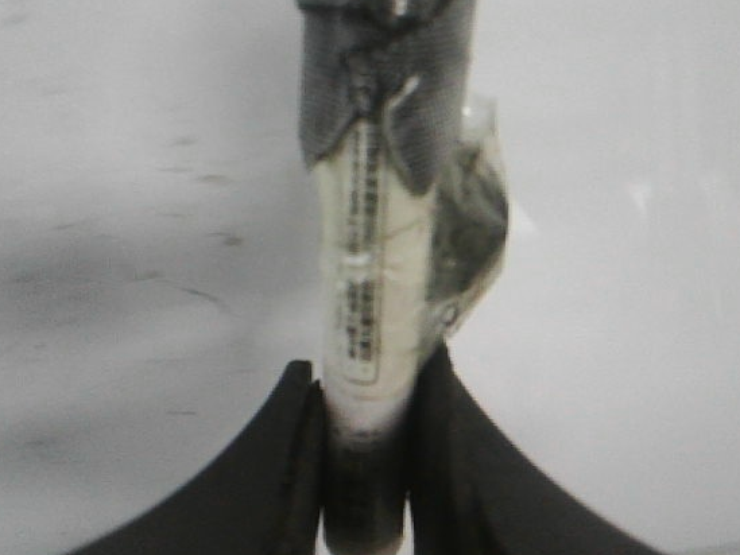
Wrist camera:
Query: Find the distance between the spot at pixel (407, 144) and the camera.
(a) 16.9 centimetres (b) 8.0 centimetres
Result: b
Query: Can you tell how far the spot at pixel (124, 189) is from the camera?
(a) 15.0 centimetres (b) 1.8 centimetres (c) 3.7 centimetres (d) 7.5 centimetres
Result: a
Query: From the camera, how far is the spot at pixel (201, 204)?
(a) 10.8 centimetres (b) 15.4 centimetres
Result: b
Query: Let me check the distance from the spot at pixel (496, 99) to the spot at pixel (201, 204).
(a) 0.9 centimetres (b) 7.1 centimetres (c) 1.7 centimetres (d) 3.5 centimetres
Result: b
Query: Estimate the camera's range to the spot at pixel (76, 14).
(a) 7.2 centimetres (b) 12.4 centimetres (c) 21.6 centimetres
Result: b
